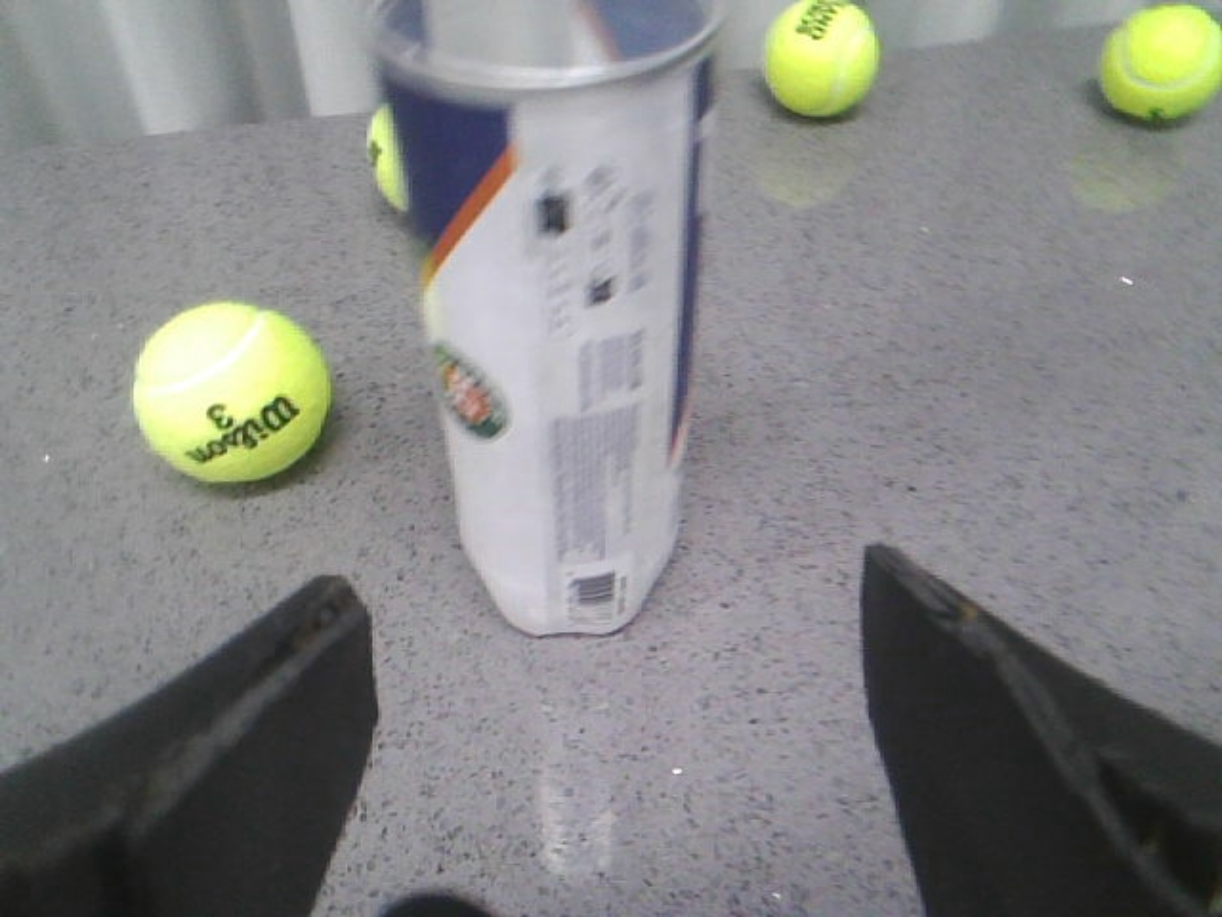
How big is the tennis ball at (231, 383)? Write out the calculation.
Physical size ≈ 6.5 cm
Edges: (231, 302), (231, 480)
Apparent size = 480 - 302 = 178 px
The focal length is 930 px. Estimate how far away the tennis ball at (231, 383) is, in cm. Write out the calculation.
Depth = focal length · physical size / apparent size = 930 · 6.5 / 178 = 34.0 cm
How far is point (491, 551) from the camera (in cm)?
28.7
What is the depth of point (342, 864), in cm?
26.9
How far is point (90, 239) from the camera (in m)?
0.48
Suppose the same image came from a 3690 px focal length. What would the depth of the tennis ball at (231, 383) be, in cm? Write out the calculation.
Depth = focal length · physical size / apparent size = 3690 · 6.5 / 178 = 134.7 cm
